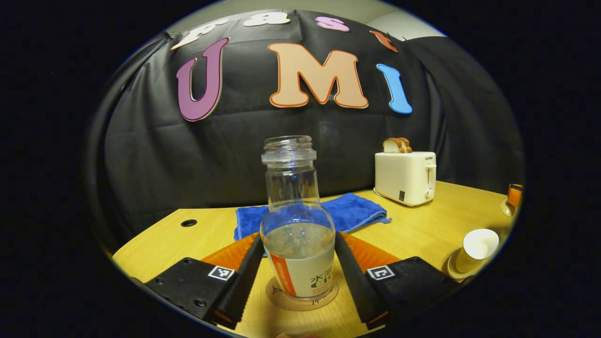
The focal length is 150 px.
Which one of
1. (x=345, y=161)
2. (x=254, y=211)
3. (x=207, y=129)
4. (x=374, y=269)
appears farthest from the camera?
(x=345, y=161)

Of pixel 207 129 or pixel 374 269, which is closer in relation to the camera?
pixel 374 269

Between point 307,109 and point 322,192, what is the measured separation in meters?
0.255

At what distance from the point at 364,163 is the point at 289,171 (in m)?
0.368

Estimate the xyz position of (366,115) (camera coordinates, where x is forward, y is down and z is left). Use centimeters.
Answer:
(37.6, -18.3, -19.1)

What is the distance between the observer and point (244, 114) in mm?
315

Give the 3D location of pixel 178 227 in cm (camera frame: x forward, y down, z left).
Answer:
(23.4, 14.4, 27.9)

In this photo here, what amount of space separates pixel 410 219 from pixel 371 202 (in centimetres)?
9.3

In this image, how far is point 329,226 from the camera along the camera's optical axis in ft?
0.336

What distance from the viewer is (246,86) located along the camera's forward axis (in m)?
0.297

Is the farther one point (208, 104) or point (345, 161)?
point (345, 161)

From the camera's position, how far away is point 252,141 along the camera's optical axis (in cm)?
33.6

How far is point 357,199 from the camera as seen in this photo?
11.90 inches

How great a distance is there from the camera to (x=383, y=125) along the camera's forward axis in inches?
15.43

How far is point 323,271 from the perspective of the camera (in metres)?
0.093

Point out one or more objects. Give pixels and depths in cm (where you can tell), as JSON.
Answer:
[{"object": "teacup", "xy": [475, 251]}, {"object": "water bottle", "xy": [298, 220]}, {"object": "blue towel", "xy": [350, 211], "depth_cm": 25.1}]

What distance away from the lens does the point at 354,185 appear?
16.46 inches

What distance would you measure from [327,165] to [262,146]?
176mm
